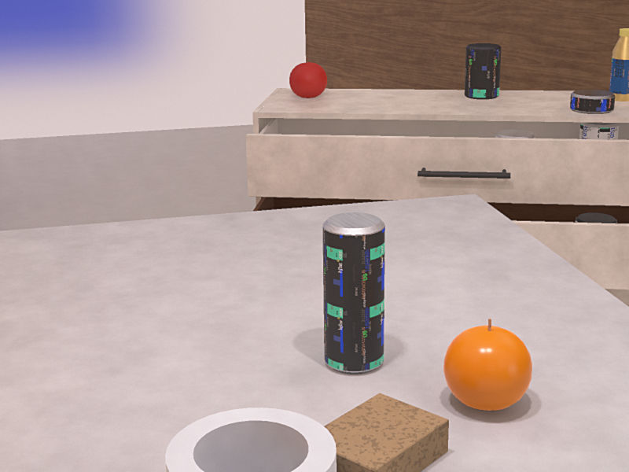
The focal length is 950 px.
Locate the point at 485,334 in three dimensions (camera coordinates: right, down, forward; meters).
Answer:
(0.135, 0.078, 0.748)

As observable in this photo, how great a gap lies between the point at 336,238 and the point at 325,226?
1.8 cm

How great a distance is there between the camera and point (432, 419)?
69.6cm

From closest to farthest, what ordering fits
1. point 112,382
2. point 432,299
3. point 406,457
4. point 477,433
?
point 406,457 → point 477,433 → point 112,382 → point 432,299

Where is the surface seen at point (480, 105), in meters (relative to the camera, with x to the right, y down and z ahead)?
(0.341, -0.268, 1.953)

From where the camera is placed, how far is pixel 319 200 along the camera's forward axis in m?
2.03

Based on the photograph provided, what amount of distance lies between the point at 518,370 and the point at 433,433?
96 mm

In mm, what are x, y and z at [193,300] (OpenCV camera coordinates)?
(-127, 67, 993)

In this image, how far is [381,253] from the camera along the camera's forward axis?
801 millimetres

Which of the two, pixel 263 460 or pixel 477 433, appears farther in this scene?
pixel 477 433

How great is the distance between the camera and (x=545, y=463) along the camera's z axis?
68.9cm

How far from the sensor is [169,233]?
1204 mm

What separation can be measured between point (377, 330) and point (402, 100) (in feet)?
4.16

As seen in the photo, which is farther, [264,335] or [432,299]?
[432,299]

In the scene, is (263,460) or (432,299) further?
(432,299)

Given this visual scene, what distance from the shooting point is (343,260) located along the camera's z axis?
79.0 cm

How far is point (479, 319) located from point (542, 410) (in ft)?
0.60

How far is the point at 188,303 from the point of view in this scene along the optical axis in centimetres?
98.5

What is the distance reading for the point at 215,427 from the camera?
651mm

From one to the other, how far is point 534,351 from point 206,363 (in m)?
0.30

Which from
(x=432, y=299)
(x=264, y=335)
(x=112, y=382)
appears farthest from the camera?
(x=432, y=299)

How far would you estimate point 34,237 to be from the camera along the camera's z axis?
119.4cm

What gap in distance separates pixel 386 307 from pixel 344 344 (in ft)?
0.52
